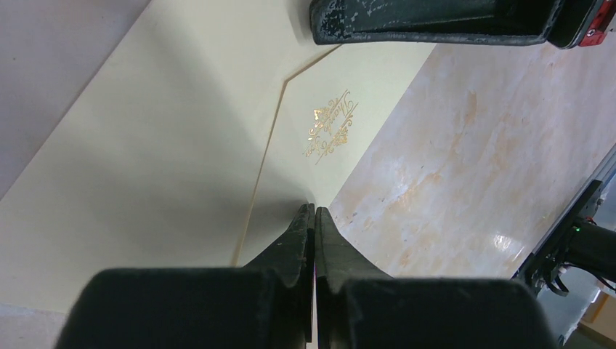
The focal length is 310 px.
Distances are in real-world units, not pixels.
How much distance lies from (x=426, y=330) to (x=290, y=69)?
0.112m

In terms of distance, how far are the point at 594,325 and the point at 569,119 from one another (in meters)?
4.056

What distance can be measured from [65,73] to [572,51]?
0.362 metres

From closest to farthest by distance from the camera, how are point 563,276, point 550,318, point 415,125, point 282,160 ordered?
point 282,160 < point 415,125 < point 563,276 < point 550,318

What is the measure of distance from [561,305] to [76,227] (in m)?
0.779

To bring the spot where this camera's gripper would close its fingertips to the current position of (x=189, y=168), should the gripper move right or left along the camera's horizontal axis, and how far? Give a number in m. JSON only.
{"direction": "left", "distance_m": 0.045}

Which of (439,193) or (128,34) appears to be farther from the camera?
(439,193)

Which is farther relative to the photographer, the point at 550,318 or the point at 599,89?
the point at 550,318

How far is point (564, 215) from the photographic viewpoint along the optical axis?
1.427 feet

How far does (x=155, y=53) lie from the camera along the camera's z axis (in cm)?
9.7

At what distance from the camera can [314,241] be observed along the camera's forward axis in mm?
102

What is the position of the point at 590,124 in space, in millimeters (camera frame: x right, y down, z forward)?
(334, -60, 374)

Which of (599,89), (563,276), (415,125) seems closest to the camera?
(415,125)

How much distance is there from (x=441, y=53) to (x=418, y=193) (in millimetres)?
86

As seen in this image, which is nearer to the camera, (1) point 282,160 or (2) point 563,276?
(1) point 282,160

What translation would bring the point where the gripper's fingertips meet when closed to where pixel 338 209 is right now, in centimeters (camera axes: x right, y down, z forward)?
(1.3, -0.1, 1.7)

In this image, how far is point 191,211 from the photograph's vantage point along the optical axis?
0.119 m

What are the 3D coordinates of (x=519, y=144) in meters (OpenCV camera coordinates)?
(0.180, -0.026, 0.273)

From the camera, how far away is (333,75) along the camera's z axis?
0.136 metres

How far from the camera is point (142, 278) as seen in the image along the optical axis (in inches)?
1.30

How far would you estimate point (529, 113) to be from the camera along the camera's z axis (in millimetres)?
265

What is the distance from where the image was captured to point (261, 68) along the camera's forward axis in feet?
0.386

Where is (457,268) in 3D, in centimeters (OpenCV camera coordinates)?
(13.0, 8.5, 28.1)

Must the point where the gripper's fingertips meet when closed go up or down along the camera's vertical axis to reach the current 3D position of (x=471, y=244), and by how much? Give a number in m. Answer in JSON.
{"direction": "down", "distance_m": 0.044}

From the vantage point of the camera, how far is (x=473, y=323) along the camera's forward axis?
30 millimetres

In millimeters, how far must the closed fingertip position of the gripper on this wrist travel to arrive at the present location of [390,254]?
86

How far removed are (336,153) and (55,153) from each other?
0.349 feet
